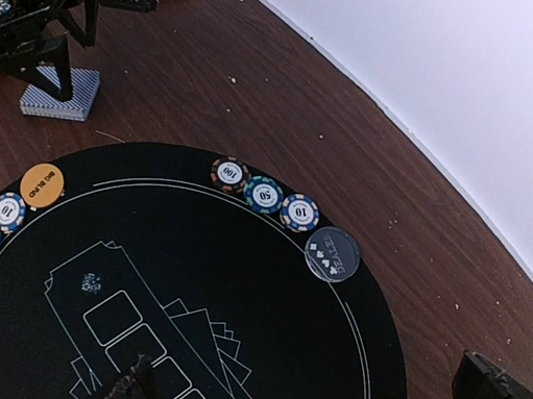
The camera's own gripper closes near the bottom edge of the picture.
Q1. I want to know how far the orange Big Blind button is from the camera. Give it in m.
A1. 0.283 meters.

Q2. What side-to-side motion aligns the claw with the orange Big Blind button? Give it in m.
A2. Left by 0.259 meters.

